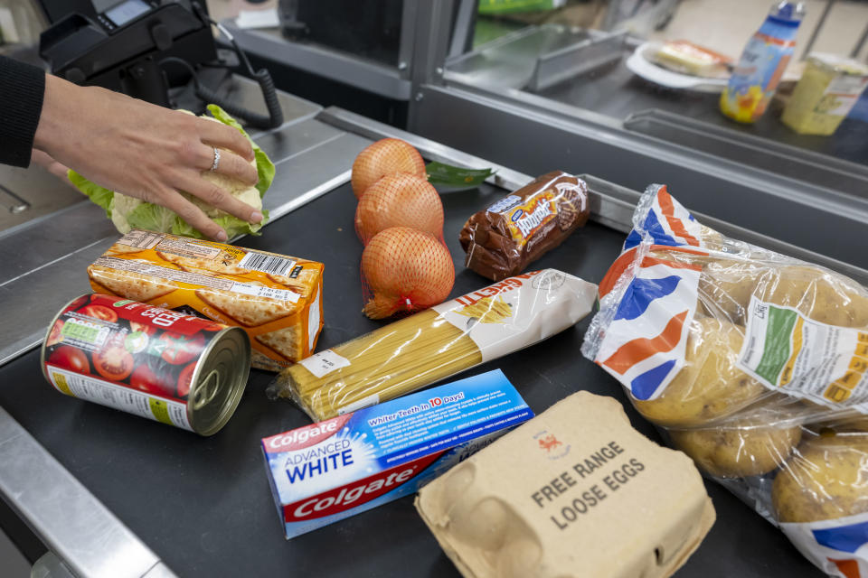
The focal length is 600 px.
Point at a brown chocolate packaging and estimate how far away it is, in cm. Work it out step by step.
Pixel: (524, 225)
Opposite edges: (465, 264), (587, 185)
Span in the image = √((587 − 465)² + (264 − 185)²) = 145 px
Physical span ≈ 13.4 cm
Distance = focal length × physical span / span in the image = 600 × 13.4 / 145 = 55.4 cm
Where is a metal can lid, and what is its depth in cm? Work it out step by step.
Pixel: (219, 381)
Opposite edges: (200, 433), (238, 327)
Span in the image = √((238 − 200)² + (433 − 327)²) = 113 px
Physical span ≈ 7.6 cm
Distance = focal length × physical span / span in the image = 600 × 7.6 / 113 = 40.4 cm
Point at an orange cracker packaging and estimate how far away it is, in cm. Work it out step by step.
Pixel: (221, 289)
Opposite edges: (104, 253), (321, 320)
Span in the image = √((321 − 104)² + (320 − 253)²) = 227 px
Physical span ≈ 16.3 cm
Distance = focal length × physical span / span in the image = 600 × 16.3 / 227 = 43.1 cm
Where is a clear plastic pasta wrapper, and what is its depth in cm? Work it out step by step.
Pixel: (437, 342)
Opposite edges: (274, 396), (594, 285)
Span in the image = √((594 − 274)² + (396 − 285)²) = 339 px
Physical span ≈ 26.0 cm
Distance = focal length × physical span / span in the image = 600 × 26.0 / 339 = 46.0 cm
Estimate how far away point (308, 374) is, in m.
0.429
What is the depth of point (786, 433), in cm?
38.1
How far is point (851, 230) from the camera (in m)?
0.607
